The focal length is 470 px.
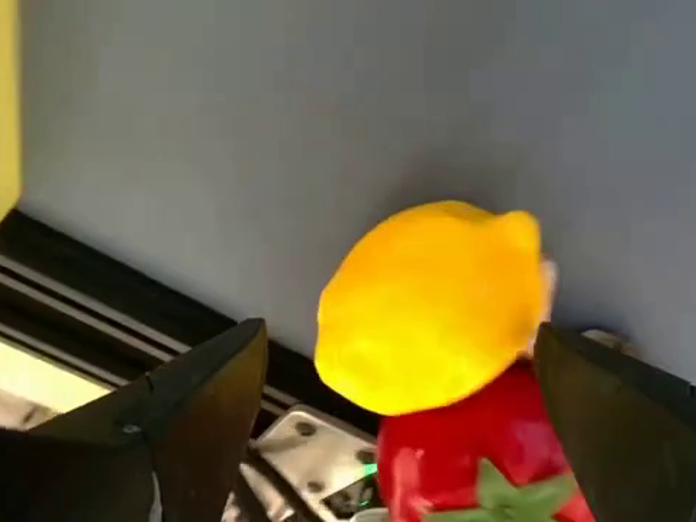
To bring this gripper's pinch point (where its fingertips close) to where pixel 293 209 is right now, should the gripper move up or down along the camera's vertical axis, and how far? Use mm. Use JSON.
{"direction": "up", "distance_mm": 36}

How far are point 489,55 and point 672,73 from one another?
0.129 ft

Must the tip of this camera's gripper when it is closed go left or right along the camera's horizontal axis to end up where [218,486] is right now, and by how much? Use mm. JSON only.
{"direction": "left", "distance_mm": 36}

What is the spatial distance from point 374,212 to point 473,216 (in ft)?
0.12

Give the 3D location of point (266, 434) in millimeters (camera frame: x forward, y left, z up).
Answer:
(210, 37, -78)

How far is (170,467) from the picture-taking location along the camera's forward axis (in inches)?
2.63

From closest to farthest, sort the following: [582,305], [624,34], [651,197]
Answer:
1. [624,34]
2. [651,197]
3. [582,305]

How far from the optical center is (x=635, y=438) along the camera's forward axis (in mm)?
72

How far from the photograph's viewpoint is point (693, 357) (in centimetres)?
15.0

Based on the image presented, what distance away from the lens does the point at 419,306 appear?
111 millimetres

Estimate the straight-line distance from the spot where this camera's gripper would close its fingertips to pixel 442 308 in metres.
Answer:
0.01

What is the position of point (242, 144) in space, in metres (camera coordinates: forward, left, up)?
(0.136, 0.030, 0.034)

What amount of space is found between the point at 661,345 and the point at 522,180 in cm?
7.9

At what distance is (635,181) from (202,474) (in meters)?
0.12

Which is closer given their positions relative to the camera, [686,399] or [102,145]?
[686,399]

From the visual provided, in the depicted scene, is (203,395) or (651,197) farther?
(651,197)

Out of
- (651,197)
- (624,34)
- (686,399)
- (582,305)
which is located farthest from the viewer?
(582,305)

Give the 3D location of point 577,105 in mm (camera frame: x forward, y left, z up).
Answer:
(108, -54, 36)

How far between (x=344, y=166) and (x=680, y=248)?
0.314 ft

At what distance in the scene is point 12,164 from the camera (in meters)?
0.15

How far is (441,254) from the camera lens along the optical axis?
0.11 m

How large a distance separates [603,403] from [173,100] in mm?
127

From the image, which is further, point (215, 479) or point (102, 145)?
point (102, 145)

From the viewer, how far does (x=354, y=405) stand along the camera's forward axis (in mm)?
198

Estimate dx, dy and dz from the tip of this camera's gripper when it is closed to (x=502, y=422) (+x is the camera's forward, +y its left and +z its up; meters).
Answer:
(0.021, -0.031, -0.025)

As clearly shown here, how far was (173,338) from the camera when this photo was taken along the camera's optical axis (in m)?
0.19

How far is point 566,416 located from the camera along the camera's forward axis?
0.09m
